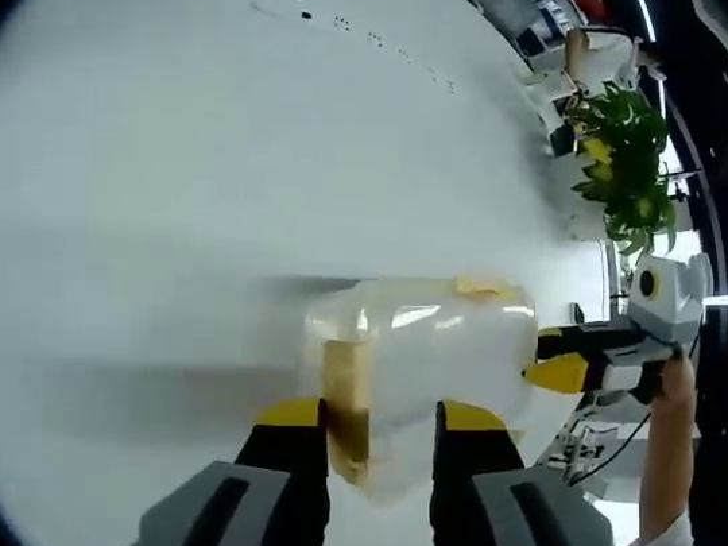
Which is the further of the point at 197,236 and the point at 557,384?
the point at 557,384

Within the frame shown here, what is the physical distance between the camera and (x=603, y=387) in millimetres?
144

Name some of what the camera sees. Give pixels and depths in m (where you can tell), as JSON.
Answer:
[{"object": "container", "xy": [421, 372]}, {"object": "white table", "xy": [198, 178], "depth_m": 0.140}, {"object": "yellow latch", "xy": [347, 407], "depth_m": 0.100}, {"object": "potted plant", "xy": [623, 165]}]

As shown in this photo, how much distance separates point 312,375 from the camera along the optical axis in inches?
6.70

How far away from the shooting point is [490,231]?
0.314 m

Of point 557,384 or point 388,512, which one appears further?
point 388,512

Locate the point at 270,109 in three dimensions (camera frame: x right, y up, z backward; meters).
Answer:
(-0.067, 0.112, -0.168)

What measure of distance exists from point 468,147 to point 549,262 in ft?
0.938

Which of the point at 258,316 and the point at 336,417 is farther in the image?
the point at 258,316

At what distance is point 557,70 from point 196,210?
2.838 feet

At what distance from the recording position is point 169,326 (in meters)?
0.124

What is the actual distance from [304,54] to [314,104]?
0.057 meters

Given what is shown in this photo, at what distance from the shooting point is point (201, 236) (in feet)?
0.458

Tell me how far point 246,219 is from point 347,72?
166 millimetres

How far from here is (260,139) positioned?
0.164 meters

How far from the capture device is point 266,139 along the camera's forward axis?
16.6cm

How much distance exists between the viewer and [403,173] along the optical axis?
9.31 inches

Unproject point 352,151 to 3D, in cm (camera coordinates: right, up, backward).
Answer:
(-1.0, 9.3, -20.6)
